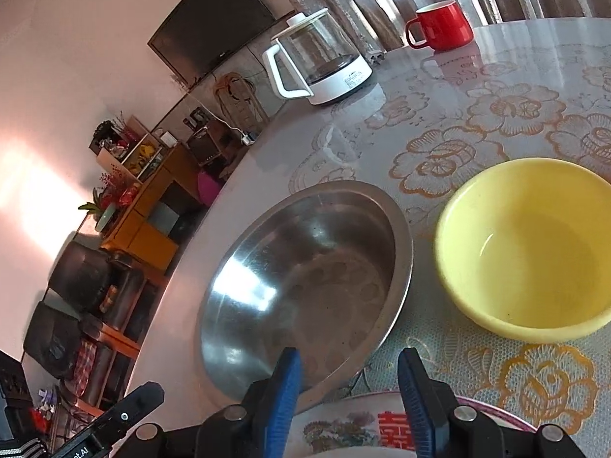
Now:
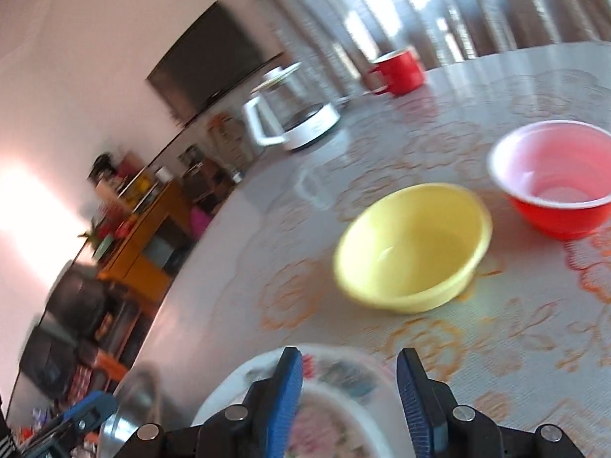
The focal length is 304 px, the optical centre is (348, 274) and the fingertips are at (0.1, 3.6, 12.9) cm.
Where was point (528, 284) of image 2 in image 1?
out of view
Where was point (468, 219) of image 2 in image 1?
[597, 212]
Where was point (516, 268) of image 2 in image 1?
out of view
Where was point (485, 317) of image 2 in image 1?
out of view
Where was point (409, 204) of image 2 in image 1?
[517, 182]
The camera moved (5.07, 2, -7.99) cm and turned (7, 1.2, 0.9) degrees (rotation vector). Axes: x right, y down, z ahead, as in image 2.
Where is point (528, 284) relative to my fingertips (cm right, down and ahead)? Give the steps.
In image 1: out of view, so can't triangulate
Depth by eye ≈ 18.5 cm
Right of the camera ≈ 12.6 cm
Down from the camera ≈ 0.7 cm
Offset = (right, down, depth) - fingertips = (12.6, 0.7, 18.5) - (0.1, 3.6, 12.9) = (12.5, -2.9, 5.6) cm
Is that point where the fingertips would close? no
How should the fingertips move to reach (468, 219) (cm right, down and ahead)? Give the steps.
In image 1: (597, 212)
Lens distortion: too large to triangulate
Depth by eye ≈ 21.7 cm
Right of the camera ≈ 9.2 cm
Down from the camera ≈ -4.2 cm
Offset = (right, down, depth) - fingertips = (9.2, -4.2, 21.7) - (0.1, 3.6, 12.9) = (9.1, -7.8, 8.8) cm
Is that point where the fingertips would close? no
